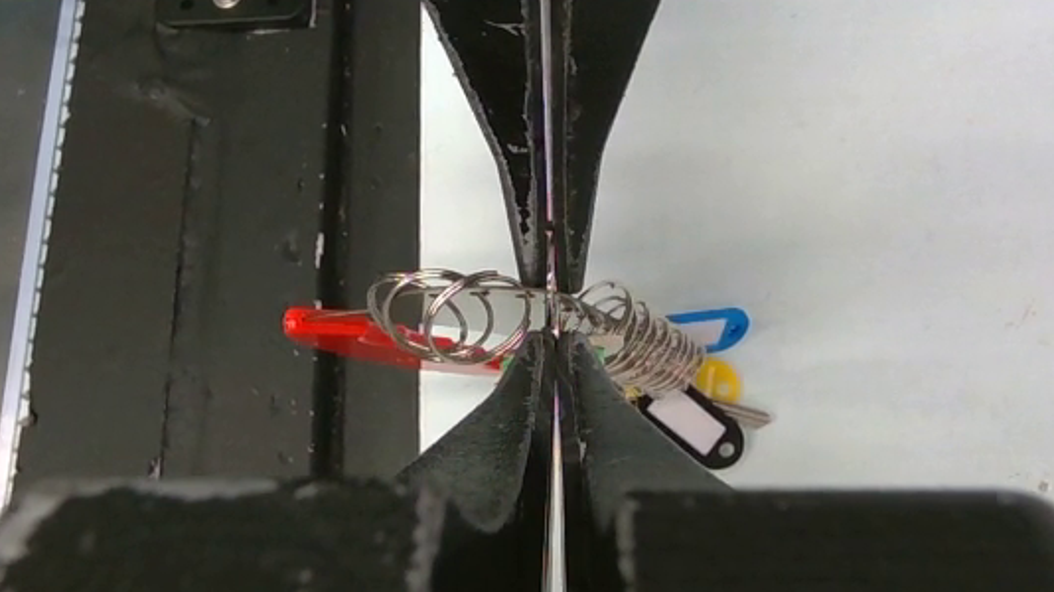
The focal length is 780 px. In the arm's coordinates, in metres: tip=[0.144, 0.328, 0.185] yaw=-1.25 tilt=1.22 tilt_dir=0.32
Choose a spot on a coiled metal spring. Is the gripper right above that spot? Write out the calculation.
Coiled metal spring: pixel (443, 295)
Spot straight below the gripper: (557, 437)
Error right in the picture ≈ -0.024 m
Error up in the picture ≈ 0.012 m
Picture right, in the arm's axes = (cos(yaw), sin(yaw)) = (cos(-1.25), sin(-1.25)) = (0.315, -0.949)
Picture up, in the arm's axes = (-sin(yaw), cos(yaw)) = (0.949, 0.315)
Move = error right * picture right + error up * picture up = -0.024 * (0.315, -0.949) + 0.012 * (0.949, 0.315) = (0.004, 0.027) m
Target = tip + move = (0.144, 0.328) + (0.004, 0.027) = (0.148, 0.355) m
Distance to move = sqrt(0.004^2 + 0.027^2) = 0.027 m
Lined up (within 0.02 m)? 0.027 >= 0.02, so no
